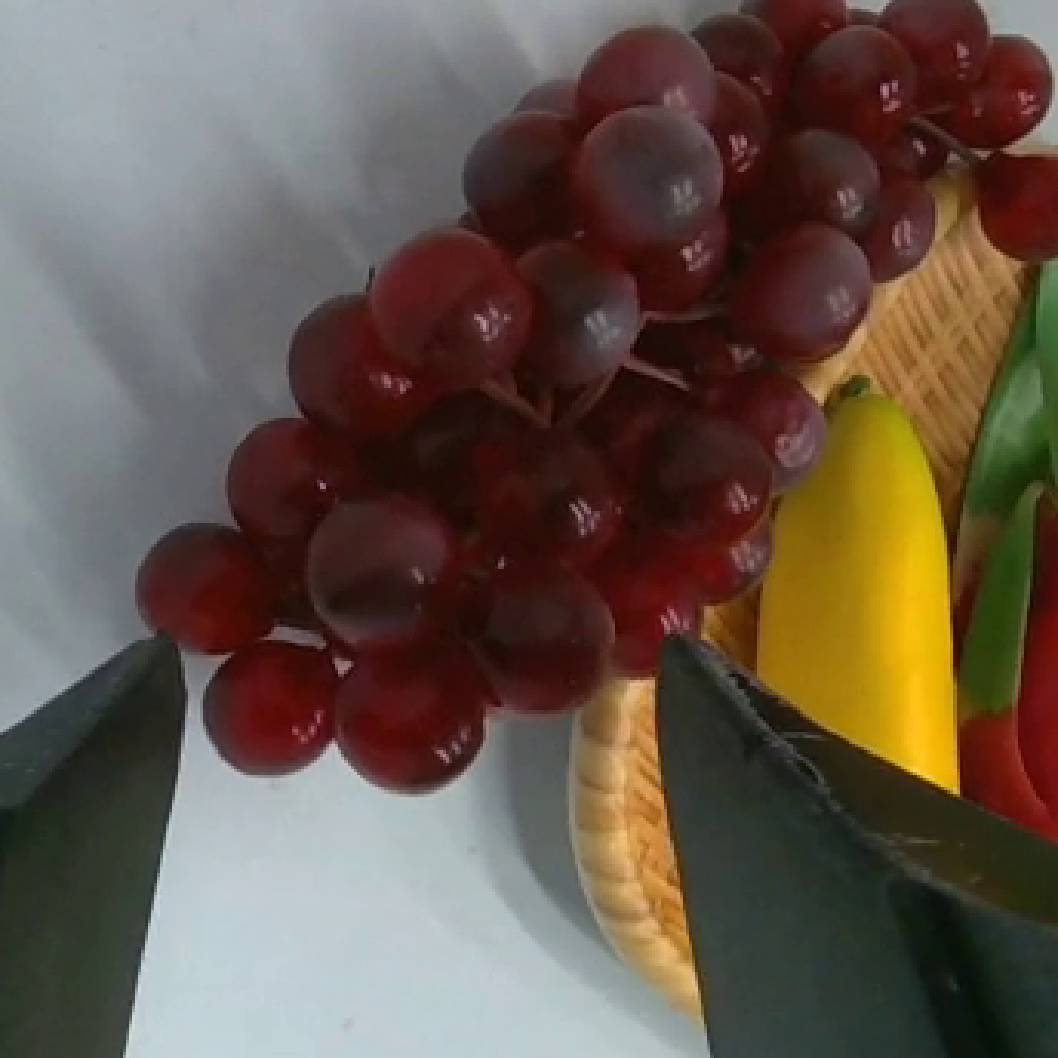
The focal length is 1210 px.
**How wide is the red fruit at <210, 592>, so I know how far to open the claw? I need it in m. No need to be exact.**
0.02 metres.

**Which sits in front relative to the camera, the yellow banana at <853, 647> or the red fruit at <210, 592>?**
The red fruit.

